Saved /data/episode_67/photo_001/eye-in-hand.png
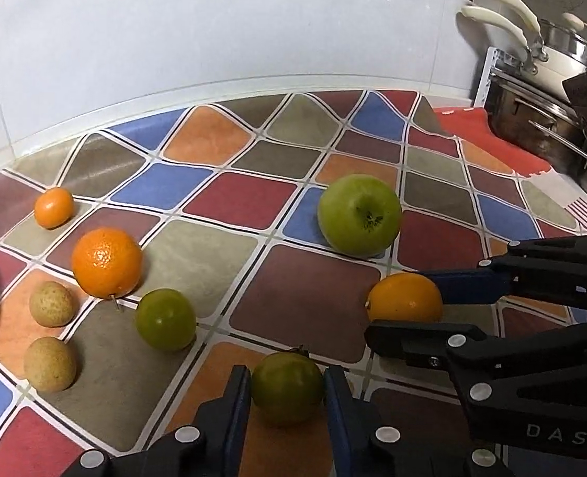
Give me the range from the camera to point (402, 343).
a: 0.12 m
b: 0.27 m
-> a
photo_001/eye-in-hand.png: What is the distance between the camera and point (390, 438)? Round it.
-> 0.07 m
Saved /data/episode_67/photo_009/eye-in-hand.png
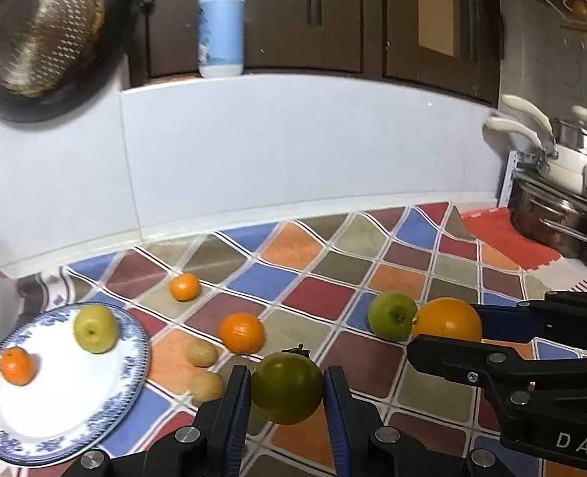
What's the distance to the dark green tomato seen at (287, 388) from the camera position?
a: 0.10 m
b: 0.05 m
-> a
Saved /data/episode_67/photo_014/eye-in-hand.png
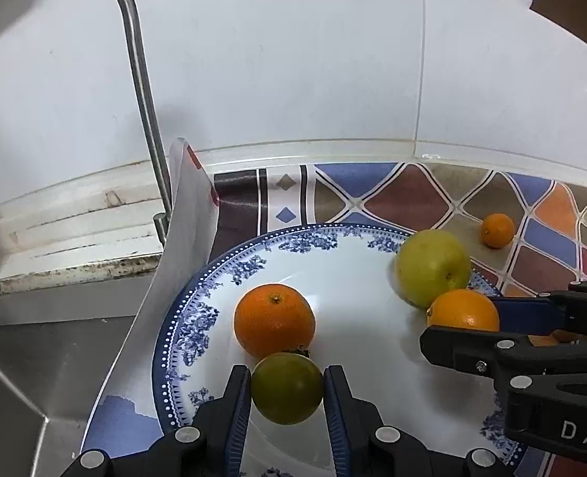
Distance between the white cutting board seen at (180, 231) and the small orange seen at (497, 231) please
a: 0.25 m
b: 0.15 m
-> a
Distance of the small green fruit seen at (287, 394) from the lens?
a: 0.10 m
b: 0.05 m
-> a
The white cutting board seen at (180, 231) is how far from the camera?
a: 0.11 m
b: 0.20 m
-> b
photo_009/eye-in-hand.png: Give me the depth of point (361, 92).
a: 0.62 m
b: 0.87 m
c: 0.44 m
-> c
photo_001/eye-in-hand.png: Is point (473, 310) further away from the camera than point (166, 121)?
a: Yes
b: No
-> b
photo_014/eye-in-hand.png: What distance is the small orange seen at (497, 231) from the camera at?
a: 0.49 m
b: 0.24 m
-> b
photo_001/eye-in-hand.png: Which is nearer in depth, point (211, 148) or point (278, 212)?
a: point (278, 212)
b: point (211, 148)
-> a
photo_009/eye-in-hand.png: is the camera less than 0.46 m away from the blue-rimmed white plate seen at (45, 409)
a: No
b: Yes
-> b
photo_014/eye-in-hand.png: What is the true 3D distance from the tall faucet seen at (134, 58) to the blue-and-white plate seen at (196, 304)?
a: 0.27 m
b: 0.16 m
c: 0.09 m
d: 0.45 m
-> b
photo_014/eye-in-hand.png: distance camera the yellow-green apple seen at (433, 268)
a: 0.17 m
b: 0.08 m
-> a
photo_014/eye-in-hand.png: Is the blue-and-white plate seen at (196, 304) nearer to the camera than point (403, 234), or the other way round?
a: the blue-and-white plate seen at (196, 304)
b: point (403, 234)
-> a
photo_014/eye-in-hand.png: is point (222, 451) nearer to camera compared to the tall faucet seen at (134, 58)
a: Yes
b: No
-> a
